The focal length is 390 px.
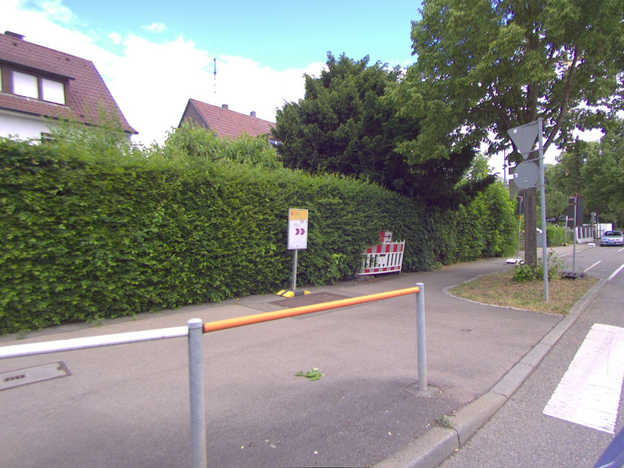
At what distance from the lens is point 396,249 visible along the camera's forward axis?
1187cm

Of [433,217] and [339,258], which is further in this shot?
[433,217]

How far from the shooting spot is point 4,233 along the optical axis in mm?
5325

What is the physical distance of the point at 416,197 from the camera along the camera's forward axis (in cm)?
1303

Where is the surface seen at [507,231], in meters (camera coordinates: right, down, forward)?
(10.00, -0.12, 19.28)

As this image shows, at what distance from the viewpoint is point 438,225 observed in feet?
46.0

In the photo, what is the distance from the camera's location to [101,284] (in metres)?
6.08

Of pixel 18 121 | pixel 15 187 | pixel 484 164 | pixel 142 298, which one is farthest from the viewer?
pixel 484 164

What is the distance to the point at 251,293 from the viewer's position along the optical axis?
328 inches

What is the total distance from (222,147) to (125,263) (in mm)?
5196

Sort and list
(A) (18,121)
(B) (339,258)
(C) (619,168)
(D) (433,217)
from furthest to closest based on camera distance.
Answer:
(C) (619,168) → (A) (18,121) → (D) (433,217) → (B) (339,258)

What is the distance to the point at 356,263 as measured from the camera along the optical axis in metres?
10.6

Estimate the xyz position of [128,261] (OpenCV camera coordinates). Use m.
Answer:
(-2.94, 0.42, 6.37)

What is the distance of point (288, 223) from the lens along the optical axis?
8.33 metres

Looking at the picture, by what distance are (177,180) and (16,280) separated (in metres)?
2.60

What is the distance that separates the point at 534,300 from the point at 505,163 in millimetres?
4391

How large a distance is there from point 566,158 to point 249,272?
259 feet

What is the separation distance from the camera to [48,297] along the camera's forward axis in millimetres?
5796

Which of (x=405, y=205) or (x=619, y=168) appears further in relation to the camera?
(x=619, y=168)

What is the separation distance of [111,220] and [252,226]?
8.39 feet

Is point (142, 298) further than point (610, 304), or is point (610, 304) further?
point (610, 304)

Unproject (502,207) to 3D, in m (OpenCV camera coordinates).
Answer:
(9.10, -1.21, 18.01)

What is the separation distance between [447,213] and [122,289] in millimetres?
12002
